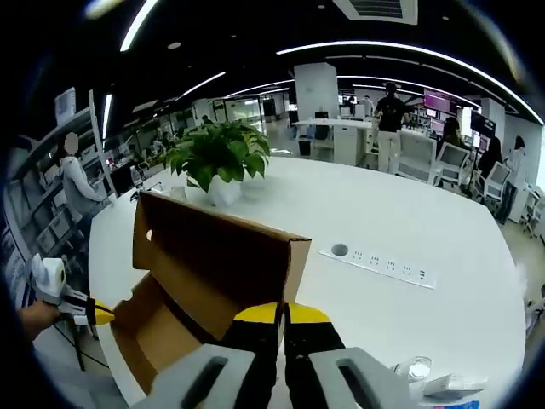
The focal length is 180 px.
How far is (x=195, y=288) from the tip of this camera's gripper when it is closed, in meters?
0.150

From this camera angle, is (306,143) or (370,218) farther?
(306,143)

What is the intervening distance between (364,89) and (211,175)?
6.492 meters

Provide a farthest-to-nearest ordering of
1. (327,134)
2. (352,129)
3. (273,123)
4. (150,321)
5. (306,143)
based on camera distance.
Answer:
(273,123) > (327,134) > (306,143) > (352,129) > (150,321)

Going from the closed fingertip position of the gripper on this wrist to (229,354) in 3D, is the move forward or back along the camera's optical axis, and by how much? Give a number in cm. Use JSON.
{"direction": "back", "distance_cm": 7.5}

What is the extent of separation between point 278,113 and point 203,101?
8.659 feet

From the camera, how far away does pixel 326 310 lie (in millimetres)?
289

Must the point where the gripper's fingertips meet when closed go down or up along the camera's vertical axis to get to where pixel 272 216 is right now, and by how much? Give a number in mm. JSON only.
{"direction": "up", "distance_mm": 62}

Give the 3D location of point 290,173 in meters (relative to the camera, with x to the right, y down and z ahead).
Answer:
(0.046, -0.214, 0.828)

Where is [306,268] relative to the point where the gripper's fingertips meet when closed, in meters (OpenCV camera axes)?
(0.043, 0.052, 0.247)

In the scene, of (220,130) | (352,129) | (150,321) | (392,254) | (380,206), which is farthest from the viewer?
(352,129)

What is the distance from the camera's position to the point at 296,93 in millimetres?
4441

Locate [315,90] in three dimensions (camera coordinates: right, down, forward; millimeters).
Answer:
(1013, -3767, 4240)

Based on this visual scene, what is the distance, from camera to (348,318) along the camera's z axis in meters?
0.267

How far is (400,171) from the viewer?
1626 mm

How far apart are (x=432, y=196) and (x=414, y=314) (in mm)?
572

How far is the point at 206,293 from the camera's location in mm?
195

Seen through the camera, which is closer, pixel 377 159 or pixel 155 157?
pixel 377 159

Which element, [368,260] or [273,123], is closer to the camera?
[368,260]

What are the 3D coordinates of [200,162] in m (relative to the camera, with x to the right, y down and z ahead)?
(-0.243, -0.172, 0.487)

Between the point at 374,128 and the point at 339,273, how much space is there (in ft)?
8.866

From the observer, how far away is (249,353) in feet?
0.178

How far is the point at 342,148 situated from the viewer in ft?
9.067

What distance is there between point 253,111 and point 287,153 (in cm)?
269.3

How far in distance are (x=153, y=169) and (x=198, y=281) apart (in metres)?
5.403

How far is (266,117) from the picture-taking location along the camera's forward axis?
5.373 metres

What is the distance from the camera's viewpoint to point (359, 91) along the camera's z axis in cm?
451.3
